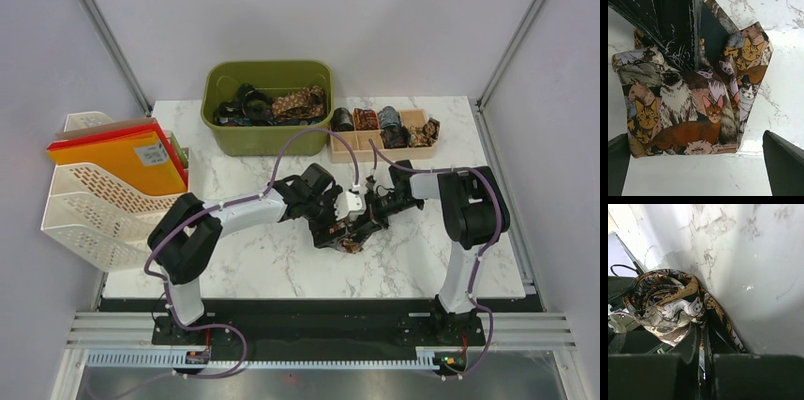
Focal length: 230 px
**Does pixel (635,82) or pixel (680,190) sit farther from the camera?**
pixel (680,190)

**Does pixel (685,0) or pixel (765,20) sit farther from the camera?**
pixel (765,20)

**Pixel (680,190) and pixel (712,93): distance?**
99 mm

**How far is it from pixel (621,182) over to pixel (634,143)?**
24 mm

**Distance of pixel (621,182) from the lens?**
127 mm

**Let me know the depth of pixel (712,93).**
146 mm

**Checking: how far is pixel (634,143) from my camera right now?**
143 mm

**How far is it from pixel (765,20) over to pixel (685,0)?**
80 mm

